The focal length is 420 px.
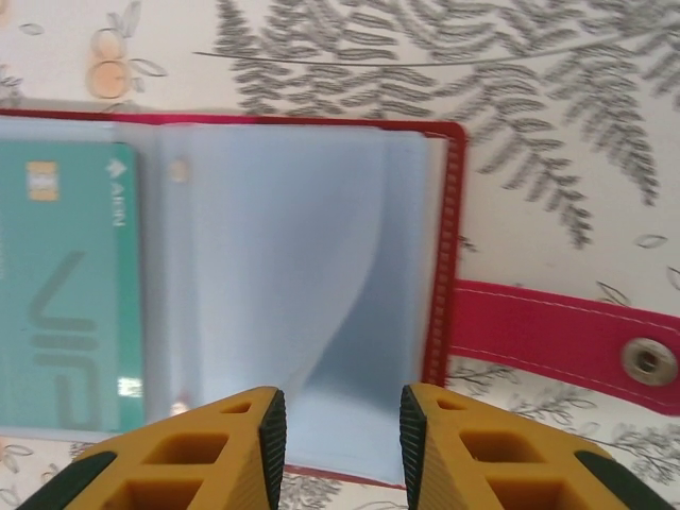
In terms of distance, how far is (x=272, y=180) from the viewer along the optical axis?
117mm

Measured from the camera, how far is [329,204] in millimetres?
115

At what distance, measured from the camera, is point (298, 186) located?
0.116 m

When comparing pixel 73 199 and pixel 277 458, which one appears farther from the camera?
pixel 73 199

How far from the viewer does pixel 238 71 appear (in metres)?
0.118

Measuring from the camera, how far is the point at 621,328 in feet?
0.358

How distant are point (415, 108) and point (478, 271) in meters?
0.048

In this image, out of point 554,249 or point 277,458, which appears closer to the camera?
point 277,458

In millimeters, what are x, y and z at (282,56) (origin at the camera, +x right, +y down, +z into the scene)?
(-16, -55, 116)

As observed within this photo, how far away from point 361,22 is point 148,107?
0.217ft

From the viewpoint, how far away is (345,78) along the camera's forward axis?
115 mm

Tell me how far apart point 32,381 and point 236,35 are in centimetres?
12.1

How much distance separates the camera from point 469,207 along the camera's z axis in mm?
114

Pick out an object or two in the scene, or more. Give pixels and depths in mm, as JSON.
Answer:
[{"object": "teal card", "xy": [64, 287], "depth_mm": 123}, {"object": "card holder", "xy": [452, 244], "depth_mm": 115}]

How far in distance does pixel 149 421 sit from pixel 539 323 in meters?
0.118

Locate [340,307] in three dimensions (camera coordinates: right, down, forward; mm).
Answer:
(0, 15, 119)

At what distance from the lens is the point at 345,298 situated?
118 millimetres
